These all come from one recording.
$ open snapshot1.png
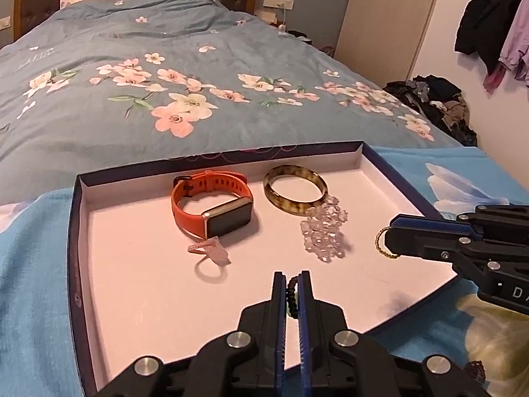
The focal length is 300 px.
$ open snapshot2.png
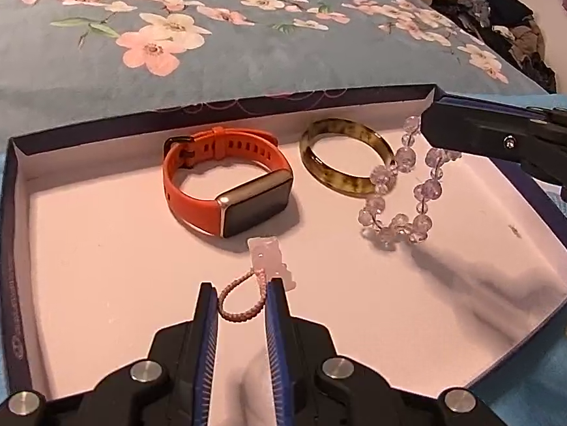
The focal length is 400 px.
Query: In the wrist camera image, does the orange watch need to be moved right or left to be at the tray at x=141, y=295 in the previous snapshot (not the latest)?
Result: Left.
